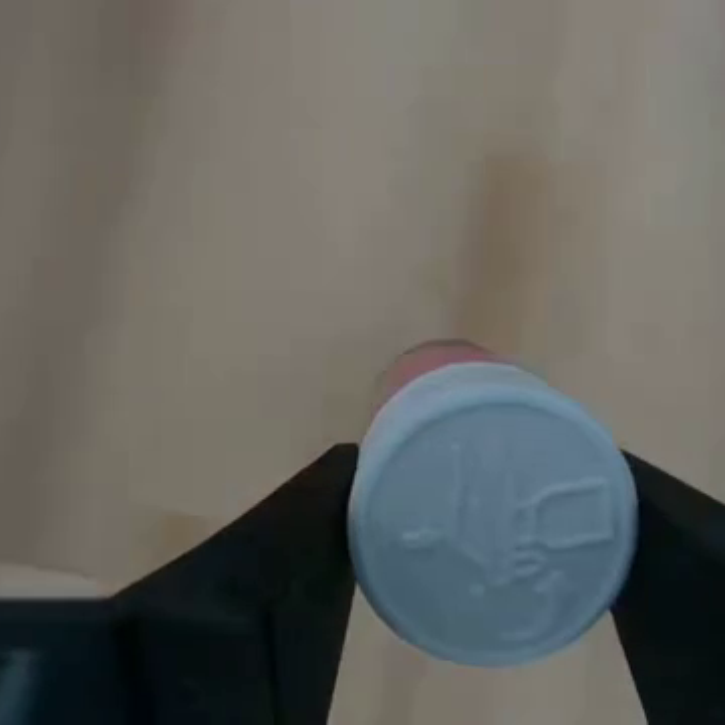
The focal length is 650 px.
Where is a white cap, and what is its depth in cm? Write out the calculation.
Pixel: (492, 510)
Edge pixels: (349, 514), (635, 514)
Apparent span = 635 - 349 = 286 px
True span ≈ 3.7 cm
Distance = focal length × true span / apparent span = 650 × 3.7 / 286 = 8.4 cm
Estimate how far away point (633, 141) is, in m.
0.225
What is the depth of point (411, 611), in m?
0.086
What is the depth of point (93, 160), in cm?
21.1
